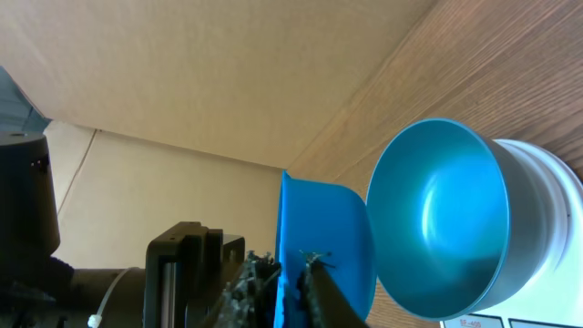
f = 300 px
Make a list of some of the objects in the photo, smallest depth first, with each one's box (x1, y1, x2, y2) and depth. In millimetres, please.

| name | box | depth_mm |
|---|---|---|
| white kitchen scale | [441, 139, 583, 328] | 217 |
| teal bowl | [367, 118, 546, 321] | 287 |

